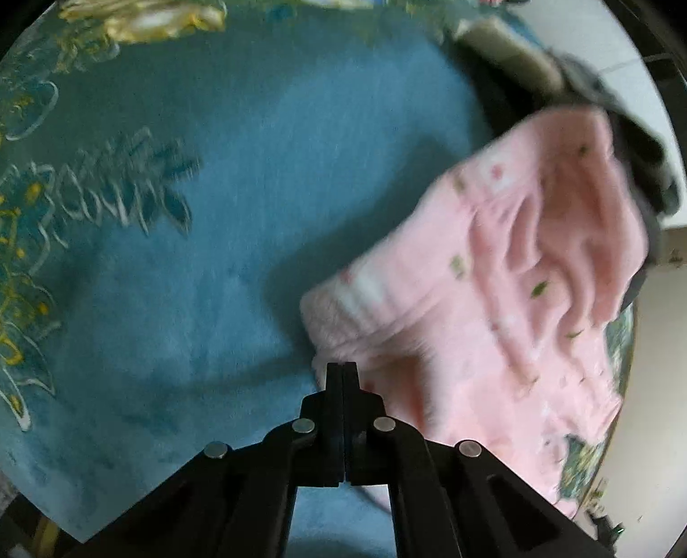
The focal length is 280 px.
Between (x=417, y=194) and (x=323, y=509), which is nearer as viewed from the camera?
(x=323, y=509)

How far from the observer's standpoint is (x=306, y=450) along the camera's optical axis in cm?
6.7

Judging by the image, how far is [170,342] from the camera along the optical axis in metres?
0.12

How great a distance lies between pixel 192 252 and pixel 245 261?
30mm

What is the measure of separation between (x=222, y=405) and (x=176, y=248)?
0.09 metres

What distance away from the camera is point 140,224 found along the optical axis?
0.384 ft

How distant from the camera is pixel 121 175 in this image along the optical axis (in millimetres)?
112

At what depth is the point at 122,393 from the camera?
0.10 m

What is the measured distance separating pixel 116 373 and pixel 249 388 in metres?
0.08

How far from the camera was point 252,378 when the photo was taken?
0.444 feet

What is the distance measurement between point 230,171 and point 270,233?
4.5cm

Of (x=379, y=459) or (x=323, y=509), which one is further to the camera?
(x=323, y=509)

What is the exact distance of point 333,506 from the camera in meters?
0.14

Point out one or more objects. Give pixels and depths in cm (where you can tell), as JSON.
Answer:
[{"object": "fluffy pink garment", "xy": [495, 283]}, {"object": "teal flowered blanket", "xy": [247, 179], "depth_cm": 14.5}]

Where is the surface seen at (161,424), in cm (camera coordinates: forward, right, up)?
(11.0, -9.8, -7.6)

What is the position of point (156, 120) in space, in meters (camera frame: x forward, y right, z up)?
(0.121, -0.114, 0.102)

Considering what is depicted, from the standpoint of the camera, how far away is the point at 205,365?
0.412 feet

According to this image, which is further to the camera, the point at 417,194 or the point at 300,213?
the point at 417,194
